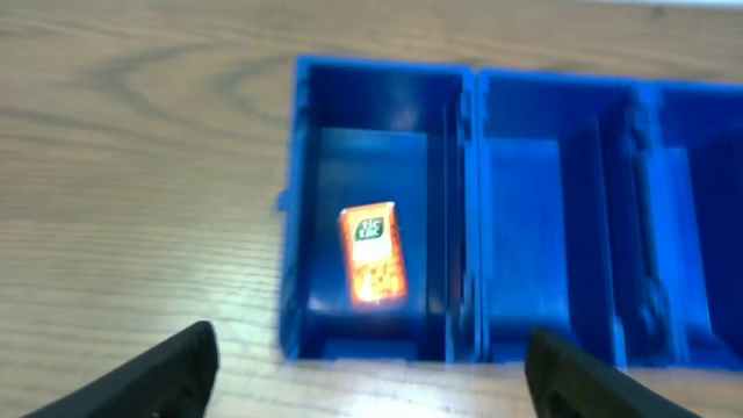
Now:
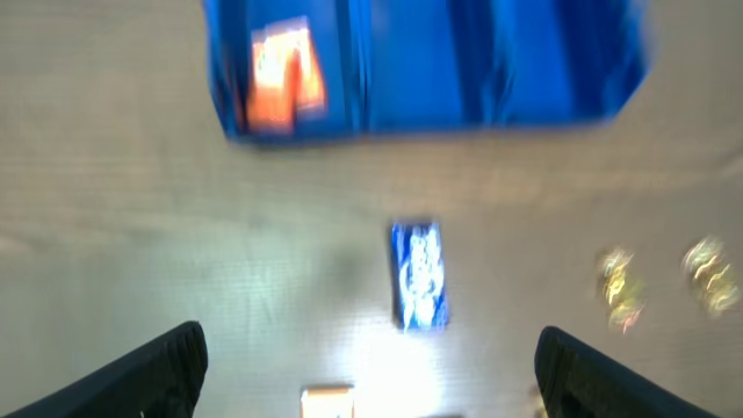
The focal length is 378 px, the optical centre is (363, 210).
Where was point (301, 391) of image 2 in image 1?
out of view
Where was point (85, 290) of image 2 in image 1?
out of view
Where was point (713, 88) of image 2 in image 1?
out of view
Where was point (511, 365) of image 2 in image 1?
out of view
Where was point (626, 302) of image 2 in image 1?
out of view
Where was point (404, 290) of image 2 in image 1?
out of view
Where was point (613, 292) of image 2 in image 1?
out of view
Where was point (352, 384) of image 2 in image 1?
out of view
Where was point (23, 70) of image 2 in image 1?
[63, 252]
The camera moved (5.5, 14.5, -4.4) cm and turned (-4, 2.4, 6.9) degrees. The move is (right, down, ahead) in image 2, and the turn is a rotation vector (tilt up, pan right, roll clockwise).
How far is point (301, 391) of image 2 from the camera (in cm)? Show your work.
Match in image 1: out of view, so can't triangulate
Depth by eye ≈ 27.3 cm
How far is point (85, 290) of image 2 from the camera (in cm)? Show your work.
Match in image 1: out of view, so can't triangulate
Depth by eye ≈ 26.9 cm
